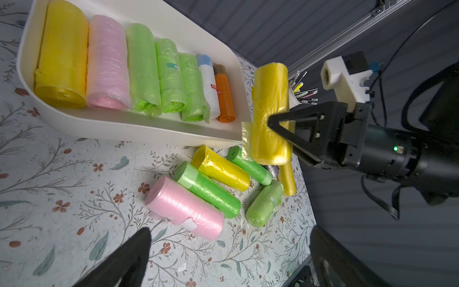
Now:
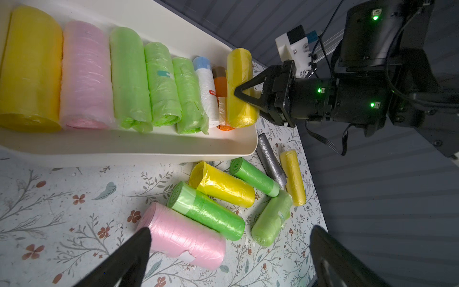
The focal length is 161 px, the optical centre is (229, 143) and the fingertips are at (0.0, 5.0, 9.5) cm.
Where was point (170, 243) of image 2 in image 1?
[177, 209]
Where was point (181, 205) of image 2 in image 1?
[185, 179]
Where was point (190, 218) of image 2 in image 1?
[193, 193]
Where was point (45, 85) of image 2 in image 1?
[76, 66]
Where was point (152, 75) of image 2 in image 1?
[162, 67]
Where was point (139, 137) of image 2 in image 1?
[149, 120]
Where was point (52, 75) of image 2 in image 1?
[81, 58]
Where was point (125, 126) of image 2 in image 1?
[136, 110]
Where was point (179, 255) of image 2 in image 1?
[183, 222]
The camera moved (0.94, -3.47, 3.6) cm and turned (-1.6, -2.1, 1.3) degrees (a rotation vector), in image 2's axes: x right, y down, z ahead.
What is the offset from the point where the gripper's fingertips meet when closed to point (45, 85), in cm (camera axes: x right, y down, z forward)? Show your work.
Same point in image 1: (76, 66)
Lens distortion: small
Corrected for the turn = (76, 66) rotated by (1.6, 2.1, -1.3) degrees = (83, 66)
Disparity in x = 83 - 45 = 38 px
Pixels from centre = 83 - 229 = -146 px
Depth = (focal length · move right - pixels from centre · move ahead) / disparity = (161 · 0.94 - (-146) · 3.6) / 38 = (151.34 - (-525.6)) / 38 = 676.94 / 38 = 17.8 cm
Right of the camera ≈ -20.4 cm
Down from the camera ≈ -6.0 cm
Offset = (right, down, depth) - fingertips = (-20.4, -6.0, 17.8) - (0.0, 5.0, 9.5) = (-20.4, -11.0, 8.3) cm
Is that point where the fingertips would close? no
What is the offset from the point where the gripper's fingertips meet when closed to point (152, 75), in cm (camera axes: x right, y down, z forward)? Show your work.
Same point in image 1: (162, 67)
Lens distortion: small
Corrected for the turn = (162, 67) rotated by (1.6, 2.1, -1.3) degrees = (166, 64)
Disparity in x = 166 - 152 = 14 px
Pixels from centre = 166 - 229 = -63 px
Depth = (focal length · move right - pixels from centre · move ahead) / disparity = (161 · 0.94 - (-63) · 3.6) / 14 = (151.34 - (-226.8)) / 14 = 378.14 / 14 = 27.0 cm
Right of the camera ≈ -12.9 cm
Down from the camera ≈ -10.6 cm
Offset = (right, down, depth) - fingertips = (-12.9, -10.6, 27.0) - (0.0, 5.0, 9.5) = (-12.9, -15.6, 17.5) cm
Is that point where the fingertips would close? no
